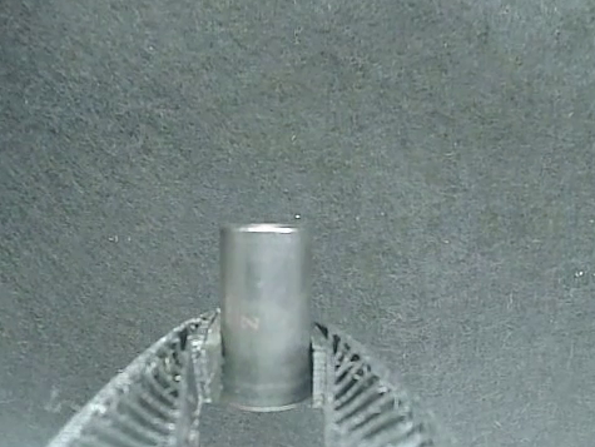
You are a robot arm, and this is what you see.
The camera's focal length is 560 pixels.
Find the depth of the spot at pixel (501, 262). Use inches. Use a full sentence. The camera sees the spot at pixel (501, 262) at a depth of 8.4 inches.
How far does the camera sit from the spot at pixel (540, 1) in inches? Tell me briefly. The depth at the spot at pixel (540, 1) is 8.0 inches.
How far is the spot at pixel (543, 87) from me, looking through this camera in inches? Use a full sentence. The spot at pixel (543, 87) is at a depth of 8.1 inches.
